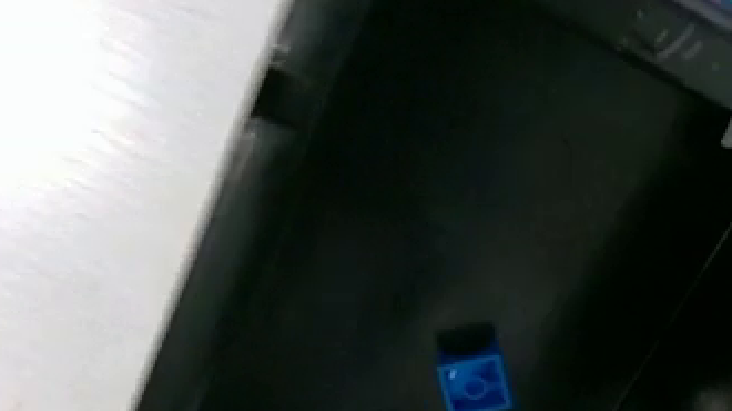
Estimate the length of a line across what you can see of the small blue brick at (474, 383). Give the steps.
Actual size ≈ 1.7 cm
Endpoints: (442, 391), (507, 376)
Size in pixels = √((507 - 442)² + (391 - 376)²) = 67 px
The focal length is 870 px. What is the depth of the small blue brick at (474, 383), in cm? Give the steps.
Depth = focal length × actual size / size in pixels = 870 × 1.7 / 67 = 22.1 cm
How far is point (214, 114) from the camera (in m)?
0.20
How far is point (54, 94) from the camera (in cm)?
19.5
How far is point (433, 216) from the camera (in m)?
0.21
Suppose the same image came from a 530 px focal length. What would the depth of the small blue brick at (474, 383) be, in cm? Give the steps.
Depth = focal length × actual size / size in pixels = 530 × 1.7 / 67 = 13.4 cm
